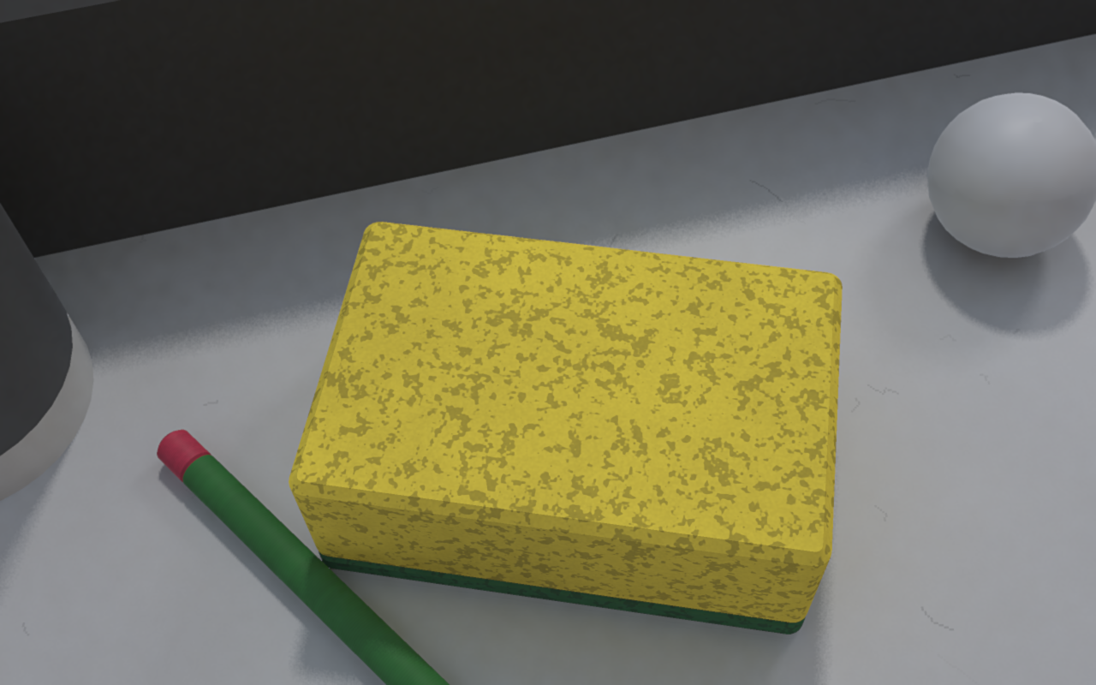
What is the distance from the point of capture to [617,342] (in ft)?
0.84

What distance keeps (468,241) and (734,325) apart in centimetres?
6.1

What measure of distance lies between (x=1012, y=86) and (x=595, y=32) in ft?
0.41

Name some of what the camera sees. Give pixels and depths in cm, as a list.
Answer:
- ball (1013,175): 28.5 cm

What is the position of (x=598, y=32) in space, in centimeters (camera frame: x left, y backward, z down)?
(-1.3, -30.8, -7.7)

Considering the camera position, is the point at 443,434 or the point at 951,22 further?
the point at 951,22

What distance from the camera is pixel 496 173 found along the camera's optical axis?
1.096 feet

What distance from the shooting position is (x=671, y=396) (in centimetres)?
24.9

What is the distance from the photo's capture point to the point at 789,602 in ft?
0.81

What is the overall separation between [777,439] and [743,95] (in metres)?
0.13

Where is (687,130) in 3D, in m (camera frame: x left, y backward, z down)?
(-0.038, -0.341, -0.058)

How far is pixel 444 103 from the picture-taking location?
314 mm

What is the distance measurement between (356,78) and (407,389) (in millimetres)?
89

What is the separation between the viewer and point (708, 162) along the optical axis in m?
0.33

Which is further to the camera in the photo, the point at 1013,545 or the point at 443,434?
the point at 1013,545

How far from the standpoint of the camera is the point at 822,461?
240 millimetres

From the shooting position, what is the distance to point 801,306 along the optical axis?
260 mm
